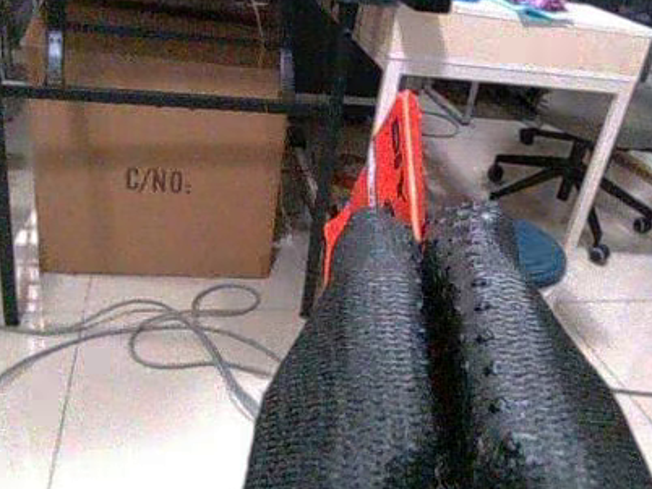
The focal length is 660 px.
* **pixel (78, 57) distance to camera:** 119.5 cm
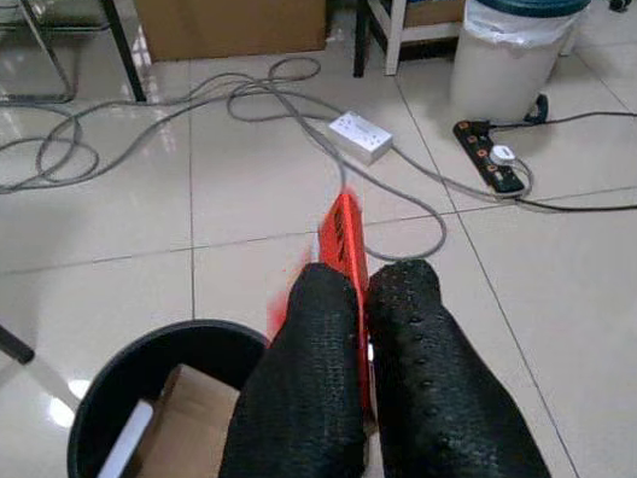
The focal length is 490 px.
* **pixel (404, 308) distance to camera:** 7.4 cm
